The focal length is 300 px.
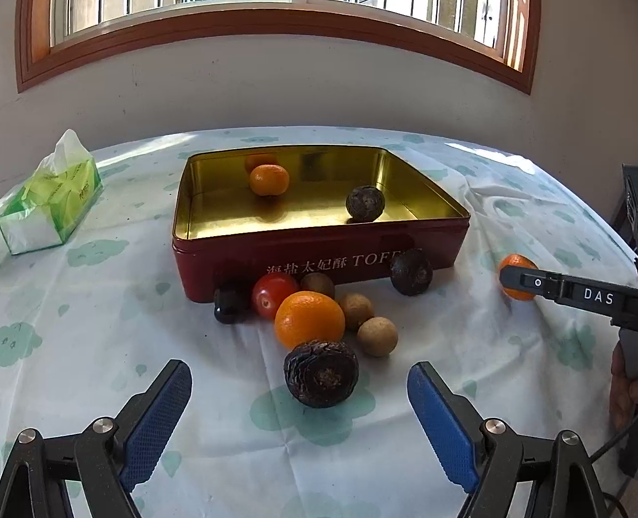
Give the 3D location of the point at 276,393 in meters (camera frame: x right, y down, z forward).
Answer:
(-0.022, 0.072, 0.148)

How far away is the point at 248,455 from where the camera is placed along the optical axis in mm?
118

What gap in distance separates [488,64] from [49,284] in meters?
1.079

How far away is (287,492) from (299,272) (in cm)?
13.8

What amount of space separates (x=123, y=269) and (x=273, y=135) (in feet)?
1.330

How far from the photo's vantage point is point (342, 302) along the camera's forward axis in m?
0.183

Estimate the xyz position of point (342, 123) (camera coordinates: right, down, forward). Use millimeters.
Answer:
(64, -350, 714)

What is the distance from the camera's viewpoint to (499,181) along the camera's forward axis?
1.607 ft

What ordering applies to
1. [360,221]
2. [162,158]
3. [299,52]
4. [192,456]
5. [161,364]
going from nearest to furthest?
[192,456]
[161,364]
[360,221]
[162,158]
[299,52]

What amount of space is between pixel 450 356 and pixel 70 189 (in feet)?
1.300

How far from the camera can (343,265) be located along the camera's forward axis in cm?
21.2

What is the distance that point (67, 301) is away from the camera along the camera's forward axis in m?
0.176

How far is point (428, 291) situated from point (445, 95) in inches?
29.36

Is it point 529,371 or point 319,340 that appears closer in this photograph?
point 319,340

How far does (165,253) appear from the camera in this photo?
0.765 ft

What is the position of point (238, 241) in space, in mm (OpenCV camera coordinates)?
(-48, -11, 176)

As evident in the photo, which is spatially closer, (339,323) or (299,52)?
(339,323)

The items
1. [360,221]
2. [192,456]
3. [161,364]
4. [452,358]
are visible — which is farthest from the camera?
[360,221]

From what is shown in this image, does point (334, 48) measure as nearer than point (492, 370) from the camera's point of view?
No

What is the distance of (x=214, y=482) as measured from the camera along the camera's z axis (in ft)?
0.342

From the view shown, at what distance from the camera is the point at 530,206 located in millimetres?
424

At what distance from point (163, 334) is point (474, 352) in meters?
0.209

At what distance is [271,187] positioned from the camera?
0.997ft
